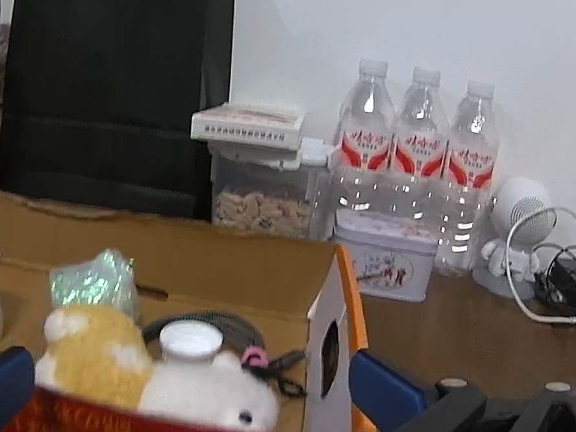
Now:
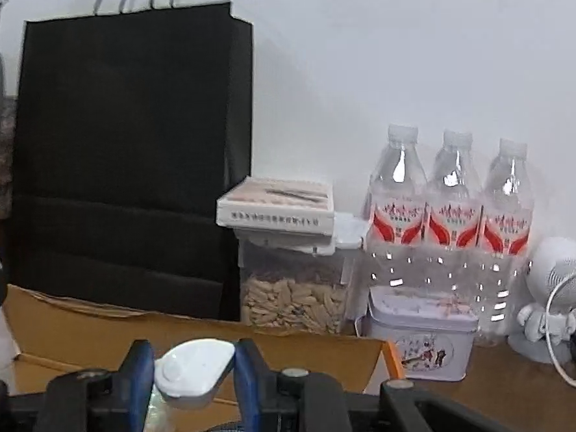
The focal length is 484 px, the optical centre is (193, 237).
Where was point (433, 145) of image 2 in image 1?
[403, 82]
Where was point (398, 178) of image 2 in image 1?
[367, 109]
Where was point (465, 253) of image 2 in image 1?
[431, 185]
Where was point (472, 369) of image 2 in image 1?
[433, 293]
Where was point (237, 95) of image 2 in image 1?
[215, 24]
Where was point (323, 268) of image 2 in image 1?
[292, 188]
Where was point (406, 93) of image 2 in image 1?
[379, 31]
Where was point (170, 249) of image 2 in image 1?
[147, 164]
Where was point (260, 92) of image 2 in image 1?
[239, 25]
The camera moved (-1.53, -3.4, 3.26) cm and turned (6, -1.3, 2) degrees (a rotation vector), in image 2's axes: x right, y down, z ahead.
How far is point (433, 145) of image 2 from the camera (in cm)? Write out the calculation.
Match in image 1: (403, 82)
Lens distortion: too large to triangulate
Depth by eye ~ 48.2 cm
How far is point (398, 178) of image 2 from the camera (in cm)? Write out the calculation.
Match in image 1: (367, 109)
Lens distortion: too large to triangulate
Depth by eye ~ 47.4 cm
